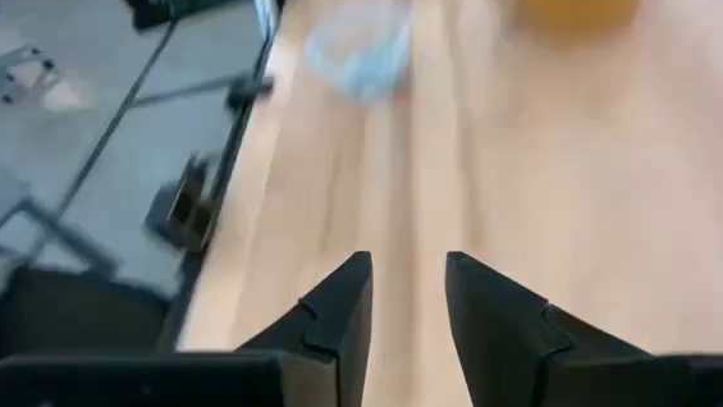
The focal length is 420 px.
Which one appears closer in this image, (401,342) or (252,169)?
(401,342)

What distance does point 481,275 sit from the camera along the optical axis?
0.294 feet

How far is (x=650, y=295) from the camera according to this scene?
0.238 meters

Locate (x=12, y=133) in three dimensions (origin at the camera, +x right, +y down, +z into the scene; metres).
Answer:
(-2.120, -0.424, 2.523)

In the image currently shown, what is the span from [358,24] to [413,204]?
0.283m

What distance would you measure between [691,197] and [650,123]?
6.9 cm

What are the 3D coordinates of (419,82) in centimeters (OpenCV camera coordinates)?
(5.7, -11.9, 40.9)

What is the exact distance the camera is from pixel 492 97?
1.204 feet

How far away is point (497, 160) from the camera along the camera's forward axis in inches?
12.83

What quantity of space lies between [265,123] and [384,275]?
0.232 meters

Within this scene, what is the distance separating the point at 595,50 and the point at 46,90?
131.66 inches

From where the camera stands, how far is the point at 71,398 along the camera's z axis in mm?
37

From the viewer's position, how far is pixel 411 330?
269 millimetres

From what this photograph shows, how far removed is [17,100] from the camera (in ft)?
9.123

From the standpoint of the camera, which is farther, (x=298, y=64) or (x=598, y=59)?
(x=298, y=64)

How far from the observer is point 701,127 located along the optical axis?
28.8 centimetres

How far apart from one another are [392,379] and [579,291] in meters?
0.126

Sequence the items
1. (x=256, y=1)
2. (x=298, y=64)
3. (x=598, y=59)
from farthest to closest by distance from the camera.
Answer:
1. (x=256, y=1)
2. (x=298, y=64)
3. (x=598, y=59)

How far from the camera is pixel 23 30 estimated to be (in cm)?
325.1

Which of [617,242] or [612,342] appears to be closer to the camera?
[612,342]

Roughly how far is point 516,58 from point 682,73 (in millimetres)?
131

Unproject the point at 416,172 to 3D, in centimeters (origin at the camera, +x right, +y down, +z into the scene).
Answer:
(4.5, -2.6, 34.4)

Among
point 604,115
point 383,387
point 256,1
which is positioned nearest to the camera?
point 383,387
